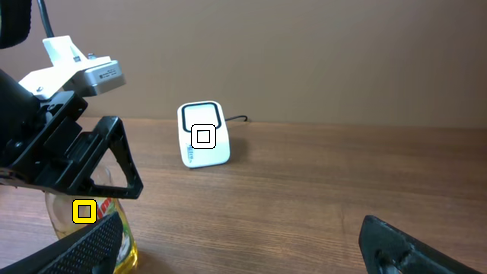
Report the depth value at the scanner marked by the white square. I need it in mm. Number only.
444
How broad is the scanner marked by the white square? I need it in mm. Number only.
88
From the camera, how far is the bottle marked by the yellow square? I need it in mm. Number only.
214
